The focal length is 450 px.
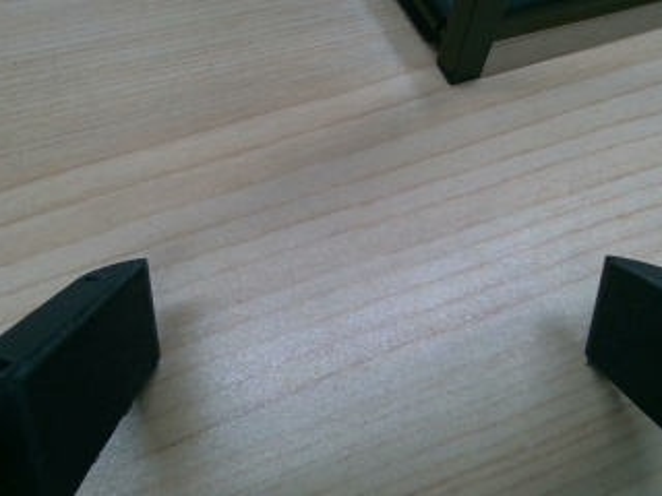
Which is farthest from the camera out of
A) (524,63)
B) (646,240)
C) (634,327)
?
(524,63)

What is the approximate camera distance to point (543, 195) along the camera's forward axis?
0.095 metres

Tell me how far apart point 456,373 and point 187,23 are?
0.107 metres

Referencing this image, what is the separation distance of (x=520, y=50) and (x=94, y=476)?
0.128m

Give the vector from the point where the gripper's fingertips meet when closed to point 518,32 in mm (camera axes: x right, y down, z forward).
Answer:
(40, -62, 0)

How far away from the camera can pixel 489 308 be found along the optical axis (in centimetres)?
8.3

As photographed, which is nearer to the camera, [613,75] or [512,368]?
[512,368]

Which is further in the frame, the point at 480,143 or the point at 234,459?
the point at 480,143

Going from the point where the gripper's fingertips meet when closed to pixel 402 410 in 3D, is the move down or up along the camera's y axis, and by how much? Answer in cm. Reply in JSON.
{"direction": "down", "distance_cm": 2.0}

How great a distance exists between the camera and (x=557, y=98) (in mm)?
106

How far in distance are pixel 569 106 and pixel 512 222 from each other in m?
0.037

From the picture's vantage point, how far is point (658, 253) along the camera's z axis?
0.293 ft

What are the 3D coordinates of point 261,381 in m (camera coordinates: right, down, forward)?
(-0.012, 0.023, 0.077)

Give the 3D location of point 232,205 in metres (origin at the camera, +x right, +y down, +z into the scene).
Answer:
(-0.020, -0.009, 0.092)

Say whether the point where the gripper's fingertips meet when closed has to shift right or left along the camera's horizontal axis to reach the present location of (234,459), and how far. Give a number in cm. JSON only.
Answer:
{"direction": "left", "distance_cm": 2.3}

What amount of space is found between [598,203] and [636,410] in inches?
1.61

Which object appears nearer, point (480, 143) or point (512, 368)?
point (512, 368)

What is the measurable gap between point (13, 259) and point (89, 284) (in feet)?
0.122

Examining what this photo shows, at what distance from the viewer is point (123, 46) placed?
0.112 meters

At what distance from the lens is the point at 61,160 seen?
0.096 meters

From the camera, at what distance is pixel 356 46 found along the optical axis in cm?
11.3

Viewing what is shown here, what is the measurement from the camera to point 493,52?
0.113m

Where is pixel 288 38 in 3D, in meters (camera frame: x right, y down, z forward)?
(-0.011, -0.054, 0.114)

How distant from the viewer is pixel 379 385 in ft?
0.252

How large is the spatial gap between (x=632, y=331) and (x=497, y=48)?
0.258 ft

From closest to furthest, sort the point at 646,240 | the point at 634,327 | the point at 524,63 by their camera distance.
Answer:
the point at 634,327, the point at 646,240, the point at 524,63

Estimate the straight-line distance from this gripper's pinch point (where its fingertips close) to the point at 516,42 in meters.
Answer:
0.072
